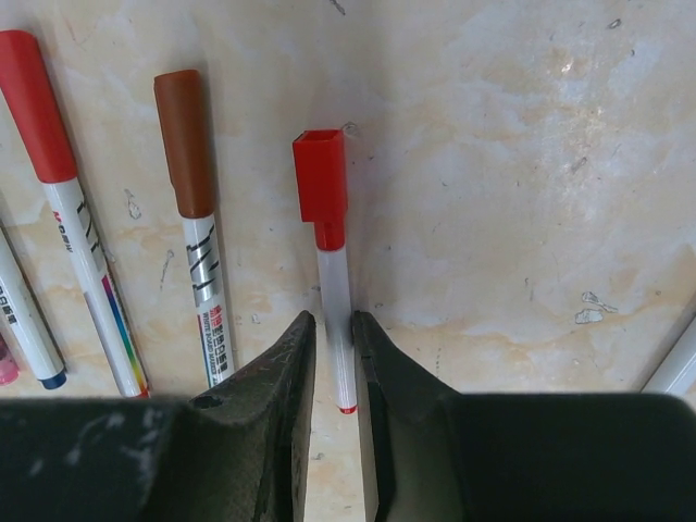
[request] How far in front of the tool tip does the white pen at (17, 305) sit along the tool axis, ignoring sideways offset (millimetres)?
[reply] 12 millimetres
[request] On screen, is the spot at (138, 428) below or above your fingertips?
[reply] below
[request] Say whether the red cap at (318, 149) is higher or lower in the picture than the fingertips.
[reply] higher
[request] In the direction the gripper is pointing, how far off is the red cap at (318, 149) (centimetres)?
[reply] 1.2 centimetres
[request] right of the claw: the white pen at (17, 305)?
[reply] no
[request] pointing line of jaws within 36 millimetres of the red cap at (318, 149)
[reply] no
